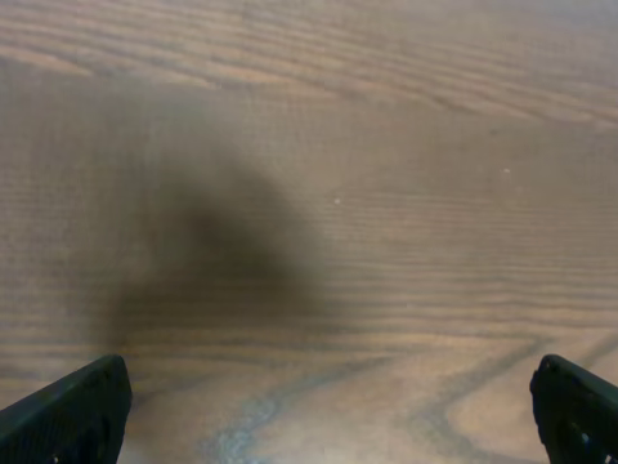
The camera's distance to the spot at pixel (x=195, y=435) comes out to 199mm.
From the viewpoint of this photo, the spot at pixel (x=198, y=299) is 223mm away.
Of the spot at pixel (x=522, y=175) and the spot at pixel (x=144, y=253), the one in front from the camera's view is the spot at pixel (x=144, y=253).
In the depth comparison of the spot at pixel (x=138, y=271) and the spot at pixel (x=479, y=268), the closer one is the spot at pixel (x=138, y=271).
The vector from the spot at pixel (x=144, y=253) to the spot at pixel (x=198, y=299) has a length of 38mm.
